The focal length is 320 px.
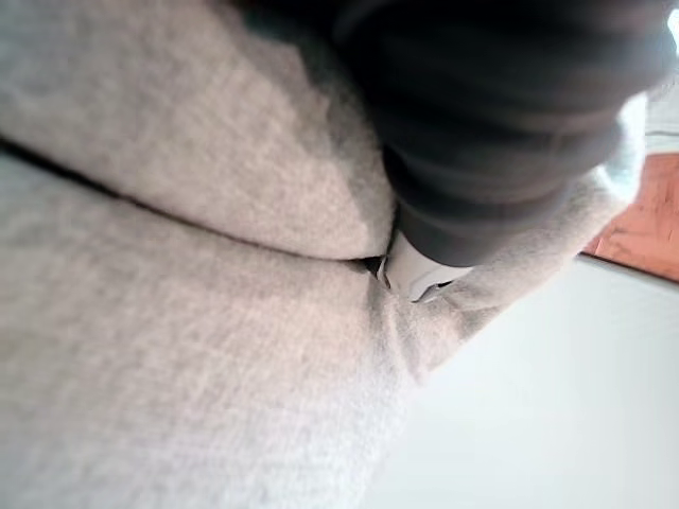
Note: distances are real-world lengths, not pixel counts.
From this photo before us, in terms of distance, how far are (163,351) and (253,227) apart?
2.8cm

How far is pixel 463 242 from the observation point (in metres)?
0.07

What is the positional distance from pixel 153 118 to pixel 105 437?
1.96 inches

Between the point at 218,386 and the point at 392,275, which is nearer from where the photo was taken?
the point at 218,386

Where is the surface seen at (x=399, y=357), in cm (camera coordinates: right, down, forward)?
(1.7, 3.1, 10.4)

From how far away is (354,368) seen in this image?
87mm

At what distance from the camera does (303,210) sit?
67mm

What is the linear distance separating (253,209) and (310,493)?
6.8 centimetres

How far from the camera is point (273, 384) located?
71 millimetres

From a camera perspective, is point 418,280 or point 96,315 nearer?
point 96,315

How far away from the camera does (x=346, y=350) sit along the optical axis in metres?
0.08

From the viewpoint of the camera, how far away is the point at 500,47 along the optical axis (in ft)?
0.14

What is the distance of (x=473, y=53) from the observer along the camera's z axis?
0.04 metres

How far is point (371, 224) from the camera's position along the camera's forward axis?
72mm

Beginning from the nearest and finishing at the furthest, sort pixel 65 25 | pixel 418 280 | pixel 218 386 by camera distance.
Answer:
pixel 65 25 → pixel 218 386 → pixel 418 280

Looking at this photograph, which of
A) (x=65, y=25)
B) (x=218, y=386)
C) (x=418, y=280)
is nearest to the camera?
(x=65, y=25)

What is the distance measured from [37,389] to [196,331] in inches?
0.88

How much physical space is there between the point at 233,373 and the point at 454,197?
0.188ft

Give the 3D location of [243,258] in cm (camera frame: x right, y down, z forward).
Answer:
(-2.2, -0.1, 6.6)

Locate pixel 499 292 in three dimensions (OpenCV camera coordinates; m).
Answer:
(0.048, 0.009, 0.103)

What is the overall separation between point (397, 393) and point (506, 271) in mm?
50

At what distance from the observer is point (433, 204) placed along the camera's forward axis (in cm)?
6.6

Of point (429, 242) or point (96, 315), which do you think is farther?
point (429, 242)
